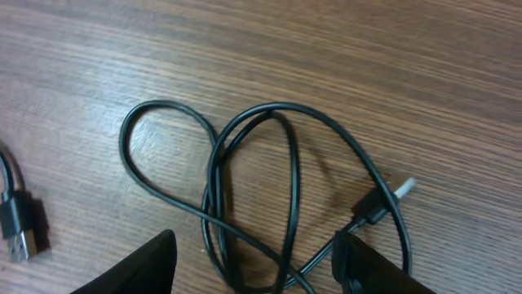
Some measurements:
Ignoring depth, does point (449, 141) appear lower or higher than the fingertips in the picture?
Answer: Higher.
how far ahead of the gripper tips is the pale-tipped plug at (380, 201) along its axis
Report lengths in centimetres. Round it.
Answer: 3 centimetres.
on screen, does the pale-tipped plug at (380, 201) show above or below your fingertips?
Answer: Above.
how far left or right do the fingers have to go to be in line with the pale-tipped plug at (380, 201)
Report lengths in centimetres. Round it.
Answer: Right 6 centimetres.
